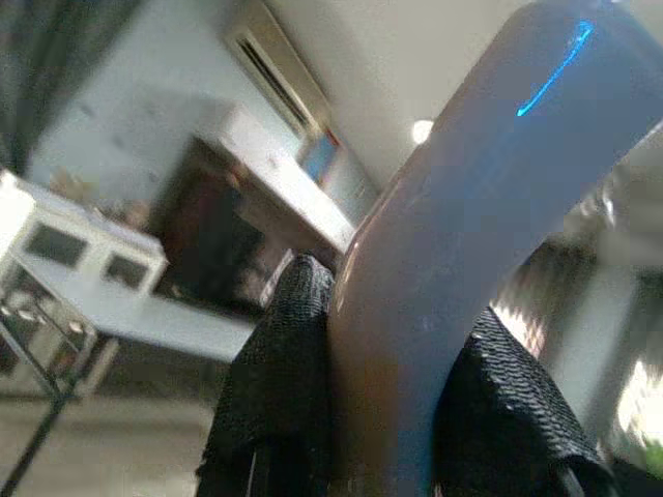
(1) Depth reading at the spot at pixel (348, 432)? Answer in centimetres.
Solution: 6.3 centimetres.
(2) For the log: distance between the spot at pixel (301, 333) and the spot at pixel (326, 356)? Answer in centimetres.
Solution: 0.5 centimetres.
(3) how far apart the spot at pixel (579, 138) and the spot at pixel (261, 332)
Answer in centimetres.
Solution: 5.6 centimetres.
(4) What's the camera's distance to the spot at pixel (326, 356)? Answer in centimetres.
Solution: 6.1 centimetres.
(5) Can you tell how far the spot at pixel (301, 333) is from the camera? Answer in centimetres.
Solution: 6.1 centimetres.
